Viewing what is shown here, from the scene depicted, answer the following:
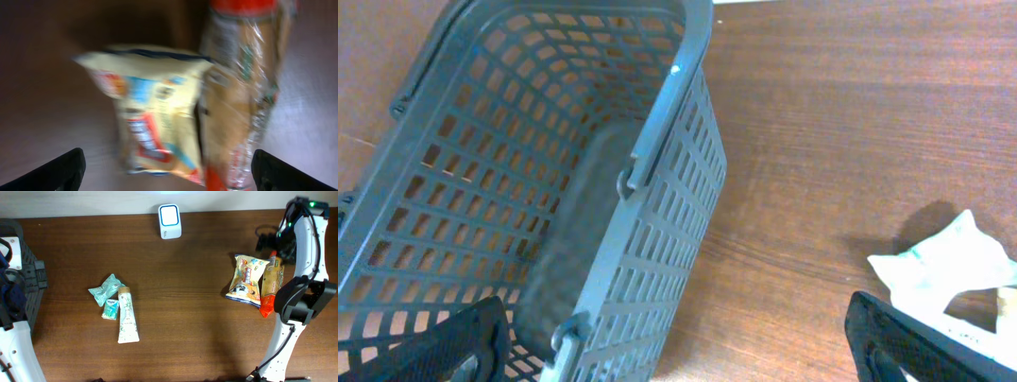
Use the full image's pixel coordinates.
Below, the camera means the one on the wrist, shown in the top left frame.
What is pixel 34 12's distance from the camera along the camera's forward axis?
18.1cm

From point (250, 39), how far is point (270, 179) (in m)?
0.086

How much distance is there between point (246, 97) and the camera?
0.137 m

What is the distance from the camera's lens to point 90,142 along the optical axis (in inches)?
10.47

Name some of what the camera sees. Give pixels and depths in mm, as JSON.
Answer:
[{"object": "orange-ended packet", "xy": [243, 95], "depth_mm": 137}, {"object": "yellow snack bag", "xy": [153, 106], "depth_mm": 161}]

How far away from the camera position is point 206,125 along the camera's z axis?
7.07 inches

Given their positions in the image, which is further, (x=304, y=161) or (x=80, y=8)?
(x=304, y=161)

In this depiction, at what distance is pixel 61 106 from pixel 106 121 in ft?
0.219

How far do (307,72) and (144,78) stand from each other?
0.172 m

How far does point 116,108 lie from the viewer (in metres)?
0.231

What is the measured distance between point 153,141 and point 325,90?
197mm

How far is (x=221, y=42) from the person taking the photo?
127 millimetres

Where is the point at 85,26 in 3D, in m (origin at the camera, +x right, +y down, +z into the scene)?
(-0.088, -0.073, 0.183)

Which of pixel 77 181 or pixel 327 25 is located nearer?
pixel 77 181

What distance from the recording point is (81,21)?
7.10 inches

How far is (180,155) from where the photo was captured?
197 millimetres

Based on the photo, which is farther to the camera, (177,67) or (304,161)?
(304,161)

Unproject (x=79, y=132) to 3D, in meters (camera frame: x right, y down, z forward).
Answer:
(-0.134, 0.058, 0.259)
